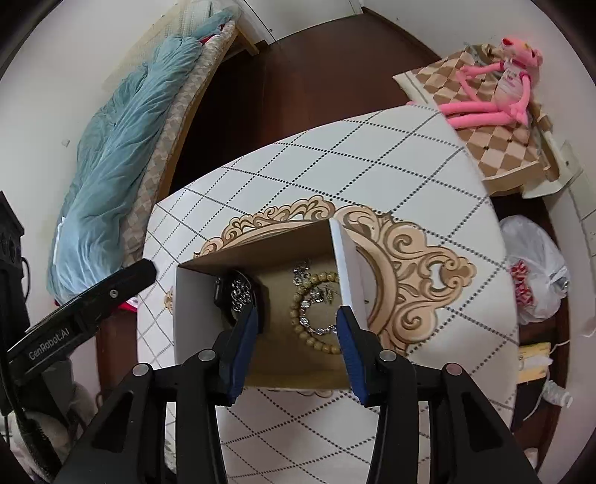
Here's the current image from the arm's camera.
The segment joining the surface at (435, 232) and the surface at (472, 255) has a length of 0.04 meters.
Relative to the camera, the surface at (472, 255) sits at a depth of 0.17 meters.
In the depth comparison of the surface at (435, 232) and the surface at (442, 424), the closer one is the surface at (442, 424).
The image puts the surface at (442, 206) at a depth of 0.19 meters.
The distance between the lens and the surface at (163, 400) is 0.06 meters.
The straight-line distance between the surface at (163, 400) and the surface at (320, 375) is 0.15 meters.
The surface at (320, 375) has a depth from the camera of 0.18 meters.
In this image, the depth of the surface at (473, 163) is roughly 0.18 meters.
